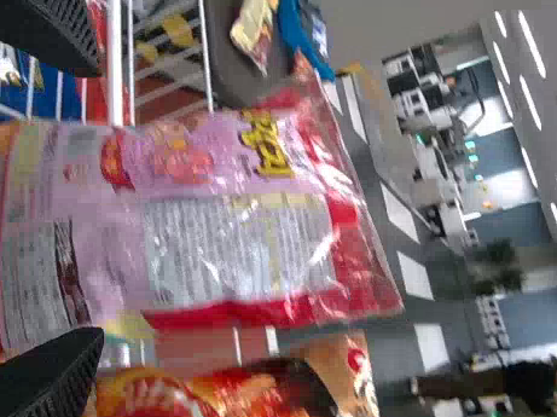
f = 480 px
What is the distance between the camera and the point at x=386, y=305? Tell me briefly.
Roughly 26.4 centimeters from the viewpoint.

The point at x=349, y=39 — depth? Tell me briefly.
Somewhere near 216.7 centimeters.

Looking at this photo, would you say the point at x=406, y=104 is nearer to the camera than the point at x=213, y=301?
no

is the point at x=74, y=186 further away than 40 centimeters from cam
no

